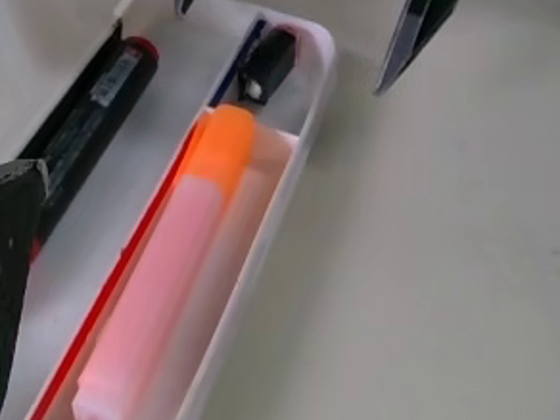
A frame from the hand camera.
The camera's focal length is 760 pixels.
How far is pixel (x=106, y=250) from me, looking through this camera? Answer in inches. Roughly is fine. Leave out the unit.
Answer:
10
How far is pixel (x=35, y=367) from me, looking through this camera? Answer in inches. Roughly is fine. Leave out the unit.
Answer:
9
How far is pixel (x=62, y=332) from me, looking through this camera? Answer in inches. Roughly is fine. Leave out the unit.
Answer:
9
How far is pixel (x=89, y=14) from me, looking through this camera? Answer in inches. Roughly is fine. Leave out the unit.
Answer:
11
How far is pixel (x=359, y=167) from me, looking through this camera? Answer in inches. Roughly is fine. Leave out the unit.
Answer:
11
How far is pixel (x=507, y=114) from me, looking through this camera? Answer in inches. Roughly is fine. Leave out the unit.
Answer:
12
